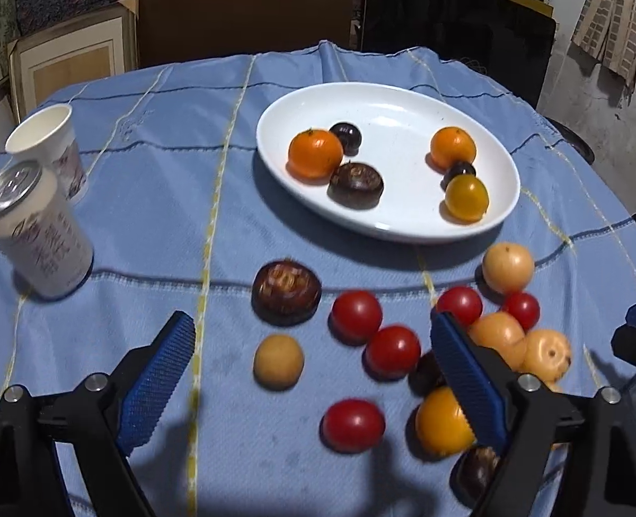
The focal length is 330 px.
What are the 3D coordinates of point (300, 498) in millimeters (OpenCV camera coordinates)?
(-8, 128, 139)

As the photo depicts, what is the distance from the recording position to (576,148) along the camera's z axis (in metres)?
1.05

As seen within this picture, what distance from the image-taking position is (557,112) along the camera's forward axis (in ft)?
4.07

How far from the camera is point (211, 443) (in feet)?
0.50

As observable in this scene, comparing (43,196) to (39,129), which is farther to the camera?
(39,129)

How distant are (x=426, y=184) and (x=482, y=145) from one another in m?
0.10

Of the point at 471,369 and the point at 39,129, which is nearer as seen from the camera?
the point at 471,369

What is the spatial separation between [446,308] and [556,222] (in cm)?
18.0

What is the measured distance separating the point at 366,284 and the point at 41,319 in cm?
24.8

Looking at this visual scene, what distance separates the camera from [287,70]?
45.5 cm

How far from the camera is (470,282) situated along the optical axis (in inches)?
9.15

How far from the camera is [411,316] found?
0.698 feet

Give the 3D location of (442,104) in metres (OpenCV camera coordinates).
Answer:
(0.157, -0.188, 0.352)

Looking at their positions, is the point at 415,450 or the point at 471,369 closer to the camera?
the point at 471,369

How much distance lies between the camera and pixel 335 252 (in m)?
0.24

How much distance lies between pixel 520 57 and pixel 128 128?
5.275ft

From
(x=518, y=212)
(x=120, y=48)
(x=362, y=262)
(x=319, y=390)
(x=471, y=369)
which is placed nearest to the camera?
(x=471, y=369)

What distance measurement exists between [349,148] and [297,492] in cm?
28.1

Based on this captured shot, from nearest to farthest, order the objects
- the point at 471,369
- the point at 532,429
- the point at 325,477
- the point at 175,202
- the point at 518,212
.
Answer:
the point at 532,429, the point at 471,369, the point at 325,477, the point at 175,202, the point at 518,212

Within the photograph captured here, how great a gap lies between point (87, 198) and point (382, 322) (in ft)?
0.94

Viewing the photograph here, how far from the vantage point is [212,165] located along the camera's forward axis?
11.62 inches

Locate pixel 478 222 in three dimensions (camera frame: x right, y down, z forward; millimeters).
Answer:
(135, -27, 249)

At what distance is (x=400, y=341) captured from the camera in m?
0.17
